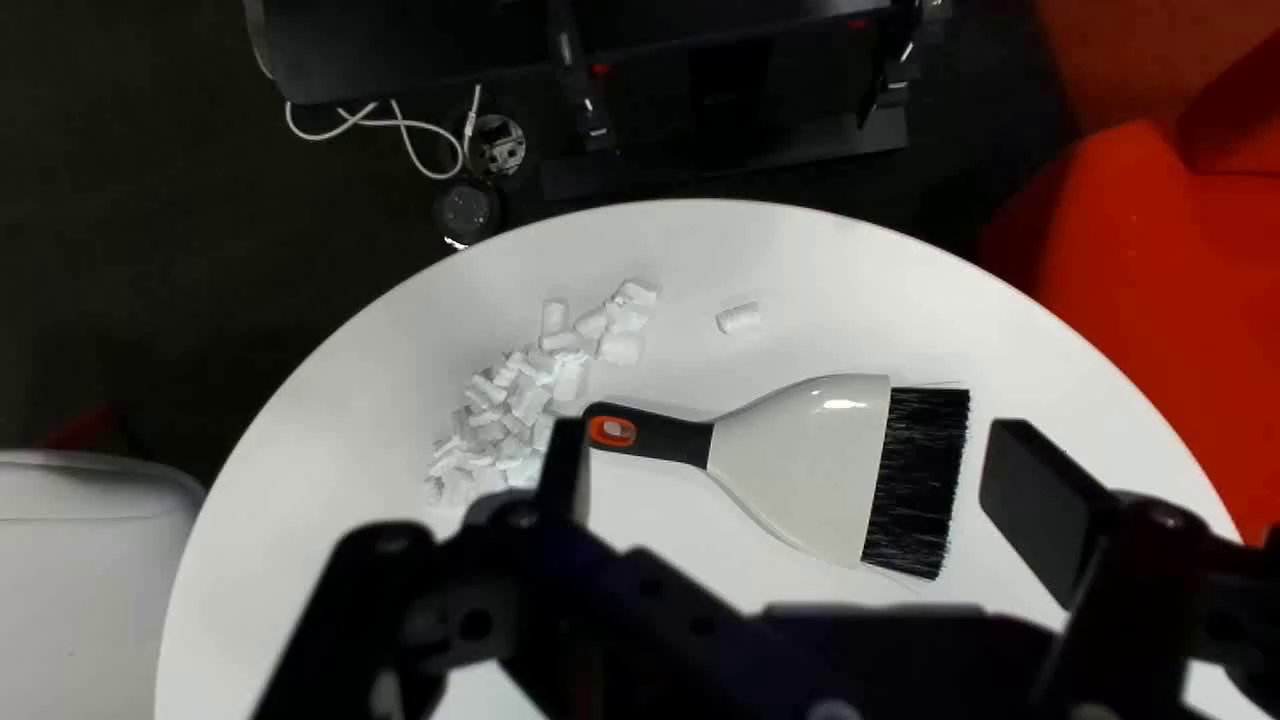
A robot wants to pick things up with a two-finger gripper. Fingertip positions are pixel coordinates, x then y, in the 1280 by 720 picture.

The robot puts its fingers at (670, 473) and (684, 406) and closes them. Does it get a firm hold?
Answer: Yes

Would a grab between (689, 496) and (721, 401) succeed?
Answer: No

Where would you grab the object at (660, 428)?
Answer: [[645, 471], [663, 398]]

